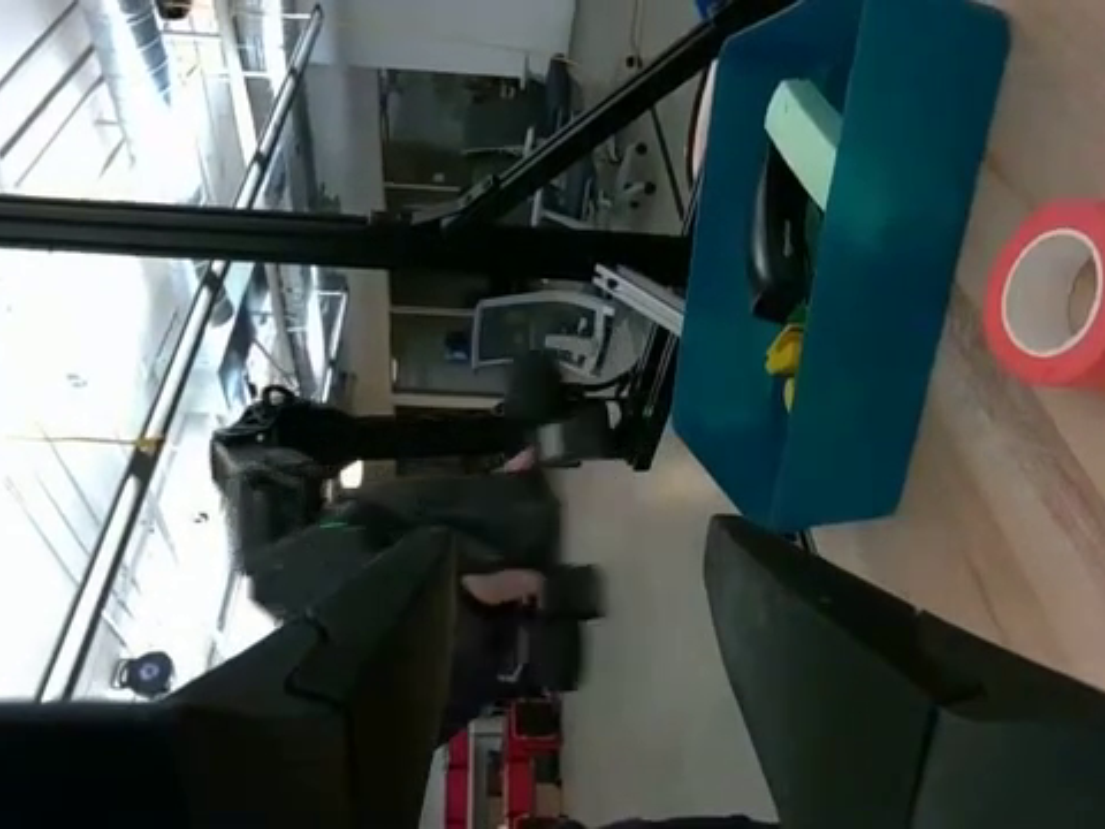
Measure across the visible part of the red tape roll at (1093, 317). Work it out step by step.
Actual size ≈ 5.9 cm
Edge pixels: (1089, 387), (1102, 201)
Size in pixels = √((1102 − 1089)² + (387 − 201)²) = 186 px
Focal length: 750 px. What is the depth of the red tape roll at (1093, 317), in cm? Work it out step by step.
Depth = focal length × actual size / size in pixels = 750 × 5.9 / 186 = 23.8 cm
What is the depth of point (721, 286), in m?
0.491
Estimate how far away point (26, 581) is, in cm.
309.4
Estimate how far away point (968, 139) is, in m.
0.315
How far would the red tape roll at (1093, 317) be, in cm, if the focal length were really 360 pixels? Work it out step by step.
Depth = focal length × actual size / size in pixels = 360 × 5.9 / 186 = 11.4 cm
